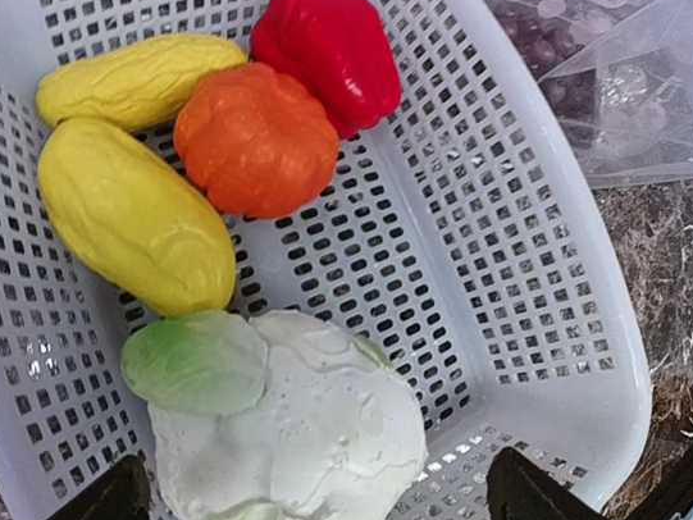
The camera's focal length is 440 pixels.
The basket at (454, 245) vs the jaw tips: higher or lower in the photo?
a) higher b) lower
a)
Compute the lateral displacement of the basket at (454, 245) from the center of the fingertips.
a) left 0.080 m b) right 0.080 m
b)
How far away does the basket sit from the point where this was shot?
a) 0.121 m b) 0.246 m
b)
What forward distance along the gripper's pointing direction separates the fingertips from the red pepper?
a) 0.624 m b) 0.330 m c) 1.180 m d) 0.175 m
d)
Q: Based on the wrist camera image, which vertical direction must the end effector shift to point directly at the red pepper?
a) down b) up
b)
